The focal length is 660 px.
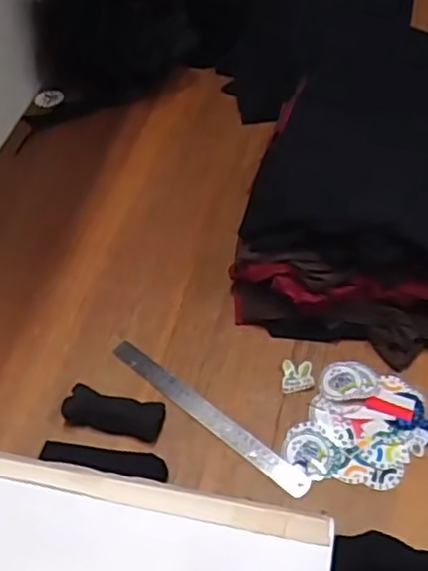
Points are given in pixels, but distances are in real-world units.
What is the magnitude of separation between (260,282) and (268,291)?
0.057 ft

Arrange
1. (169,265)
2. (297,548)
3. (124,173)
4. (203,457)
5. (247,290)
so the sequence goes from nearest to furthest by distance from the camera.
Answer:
1. (297,548)
2. (203,457)
3. (247,290)
4. (169,265)
5. (124,173)

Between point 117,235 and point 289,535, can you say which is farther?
point 117,235

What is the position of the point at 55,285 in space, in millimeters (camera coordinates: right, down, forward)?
(-239, 1, 1000)

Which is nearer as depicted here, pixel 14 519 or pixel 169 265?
pixel 14 519

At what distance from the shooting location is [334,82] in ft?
3.829

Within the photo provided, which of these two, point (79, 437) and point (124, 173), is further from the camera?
point (124, 173)

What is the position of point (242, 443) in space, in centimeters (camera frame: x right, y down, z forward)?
(3.5, 19.5, 80.7)

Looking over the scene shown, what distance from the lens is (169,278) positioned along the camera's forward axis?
3.277 feet

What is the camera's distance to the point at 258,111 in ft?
4.351

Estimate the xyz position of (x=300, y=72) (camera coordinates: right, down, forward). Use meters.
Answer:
(0.154, -0.379, 1.170)

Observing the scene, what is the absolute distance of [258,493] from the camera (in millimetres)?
768

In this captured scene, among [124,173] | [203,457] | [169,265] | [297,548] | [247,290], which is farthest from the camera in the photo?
[124,173]

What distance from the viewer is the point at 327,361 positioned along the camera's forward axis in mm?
870

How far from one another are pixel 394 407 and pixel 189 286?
13.80 inches

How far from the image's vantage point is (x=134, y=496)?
59.8 centimetres

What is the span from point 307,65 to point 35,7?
0.551 meters

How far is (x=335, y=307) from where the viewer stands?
0.874 meters

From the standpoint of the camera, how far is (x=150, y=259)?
1020mm

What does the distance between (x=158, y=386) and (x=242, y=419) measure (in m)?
0.118

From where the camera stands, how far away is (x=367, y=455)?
780 mm

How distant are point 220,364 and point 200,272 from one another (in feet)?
0.557

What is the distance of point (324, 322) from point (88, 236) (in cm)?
41.1
